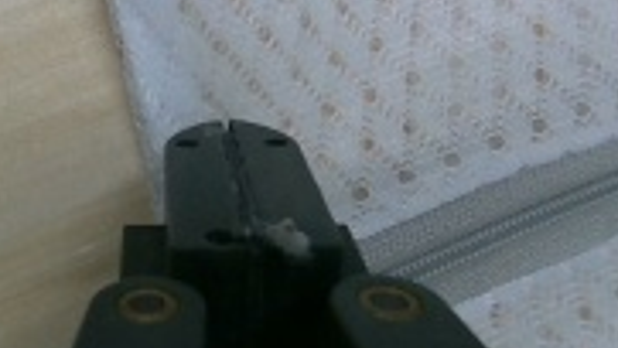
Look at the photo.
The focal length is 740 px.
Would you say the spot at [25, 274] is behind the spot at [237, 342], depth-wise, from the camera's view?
Yes.
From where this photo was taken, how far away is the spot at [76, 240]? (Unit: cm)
Roughly 11.4 cm.
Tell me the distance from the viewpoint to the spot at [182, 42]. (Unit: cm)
12.1 cm, roughly.
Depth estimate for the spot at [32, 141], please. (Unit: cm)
The depth is 11.0 cm.
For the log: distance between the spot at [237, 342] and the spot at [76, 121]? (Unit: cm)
Just about 5.3 cm.
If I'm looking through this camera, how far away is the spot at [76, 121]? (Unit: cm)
The spot at [76, 121] sits about 11.3 cm away.
